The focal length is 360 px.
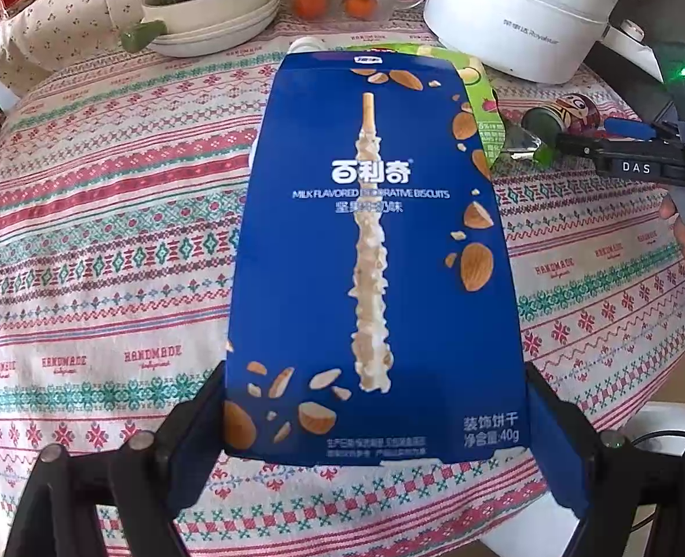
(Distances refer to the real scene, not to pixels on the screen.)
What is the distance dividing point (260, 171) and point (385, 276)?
6.3 cm

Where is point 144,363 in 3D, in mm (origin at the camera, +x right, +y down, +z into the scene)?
(-125, 53, 195)

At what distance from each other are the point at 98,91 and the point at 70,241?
0.689 ft

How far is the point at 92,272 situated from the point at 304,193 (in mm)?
196

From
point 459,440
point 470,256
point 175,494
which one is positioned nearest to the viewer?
point 175,494

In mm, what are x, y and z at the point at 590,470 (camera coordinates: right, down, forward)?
(54, 44, 57)

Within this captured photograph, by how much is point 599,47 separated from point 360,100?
59.3 cm

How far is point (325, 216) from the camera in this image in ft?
0.39

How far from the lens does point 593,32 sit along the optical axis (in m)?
0.23

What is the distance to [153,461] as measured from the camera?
0.225 ft

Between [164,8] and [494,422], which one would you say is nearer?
[494,422]

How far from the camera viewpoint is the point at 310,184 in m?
0.12

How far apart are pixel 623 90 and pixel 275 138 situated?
0.60m

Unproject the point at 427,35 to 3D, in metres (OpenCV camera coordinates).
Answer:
(0.093, -0.285, 0.339)

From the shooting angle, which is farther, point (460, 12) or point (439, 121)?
point (460, 12)

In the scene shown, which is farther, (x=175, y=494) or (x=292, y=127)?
(x=292, y=127)

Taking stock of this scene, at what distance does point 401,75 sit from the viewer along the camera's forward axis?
15.1cm

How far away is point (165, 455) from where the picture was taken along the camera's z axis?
69mm

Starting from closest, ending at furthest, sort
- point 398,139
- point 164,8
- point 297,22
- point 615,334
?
point 398,139
point 615,334
point 164,8
point 297,22

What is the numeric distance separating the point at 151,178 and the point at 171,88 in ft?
0.40

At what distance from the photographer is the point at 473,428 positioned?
0.09 meters

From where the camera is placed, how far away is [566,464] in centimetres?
6.6

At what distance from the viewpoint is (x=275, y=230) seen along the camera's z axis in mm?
117
